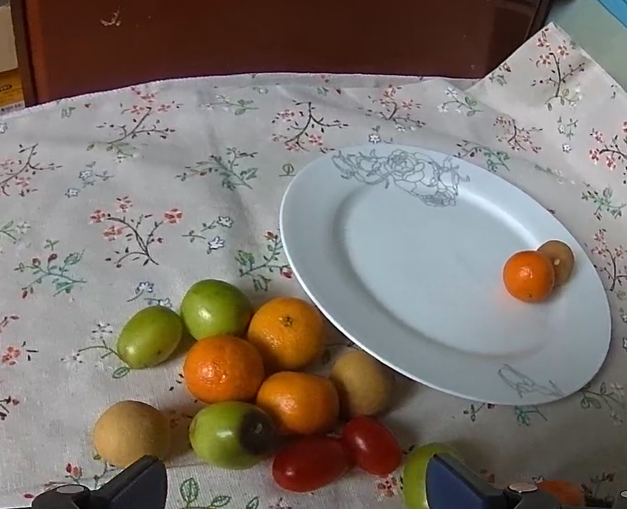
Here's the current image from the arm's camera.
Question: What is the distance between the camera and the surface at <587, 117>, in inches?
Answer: 15.7

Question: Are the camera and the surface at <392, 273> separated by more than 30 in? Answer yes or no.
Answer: no

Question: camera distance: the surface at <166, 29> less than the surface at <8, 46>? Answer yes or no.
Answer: yes

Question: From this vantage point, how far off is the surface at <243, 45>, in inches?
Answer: 15.0

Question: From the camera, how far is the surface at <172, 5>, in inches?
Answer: 13.2

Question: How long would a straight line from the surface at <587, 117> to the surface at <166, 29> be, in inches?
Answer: 13.9

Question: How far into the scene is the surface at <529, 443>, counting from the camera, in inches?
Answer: 8.7

